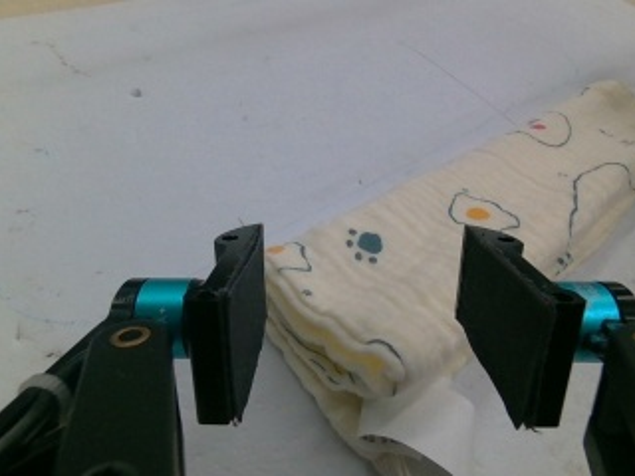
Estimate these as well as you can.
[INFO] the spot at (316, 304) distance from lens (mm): 136
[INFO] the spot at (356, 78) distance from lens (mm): 279
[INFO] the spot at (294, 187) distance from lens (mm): 208
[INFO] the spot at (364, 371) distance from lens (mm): 124
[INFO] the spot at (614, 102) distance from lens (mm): 279
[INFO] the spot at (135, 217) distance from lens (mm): 180
